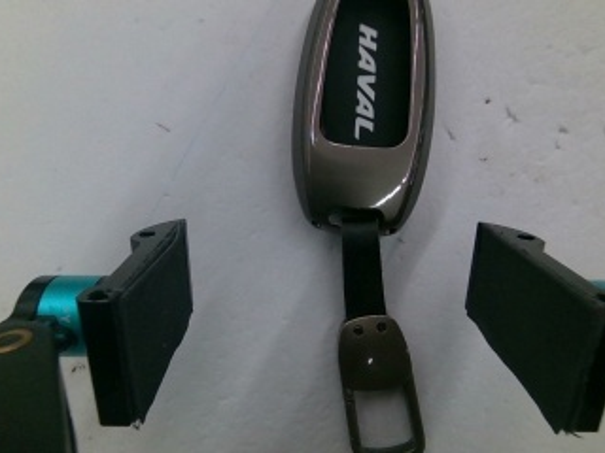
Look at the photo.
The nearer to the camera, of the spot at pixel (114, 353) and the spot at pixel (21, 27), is the spot at pixel (114, 353).
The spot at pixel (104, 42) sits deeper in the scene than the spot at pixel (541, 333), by 7.2 centimeters.
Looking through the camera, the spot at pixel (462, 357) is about 12.4 centimeters away.
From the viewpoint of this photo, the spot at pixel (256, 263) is 13.1 centimeters away.
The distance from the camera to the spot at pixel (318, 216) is 11.9 centimeters.
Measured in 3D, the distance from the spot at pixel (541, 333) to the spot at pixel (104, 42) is 15.9 centimeters.
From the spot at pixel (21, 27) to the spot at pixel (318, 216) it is 13.2 centimeters.
